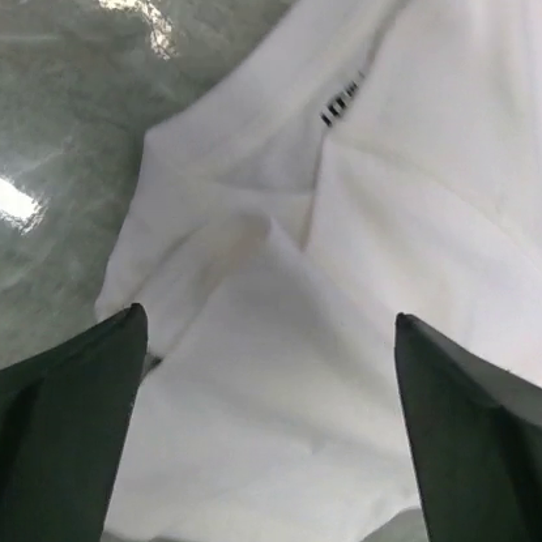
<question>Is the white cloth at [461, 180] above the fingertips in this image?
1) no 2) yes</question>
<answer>2)</answer>
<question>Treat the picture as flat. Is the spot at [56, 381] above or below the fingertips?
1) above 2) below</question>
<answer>2)</answer>
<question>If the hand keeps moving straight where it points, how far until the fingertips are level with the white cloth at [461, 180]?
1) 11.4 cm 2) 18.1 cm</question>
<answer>1)</answer>
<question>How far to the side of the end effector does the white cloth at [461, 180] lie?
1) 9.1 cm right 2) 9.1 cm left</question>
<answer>1)</answer>
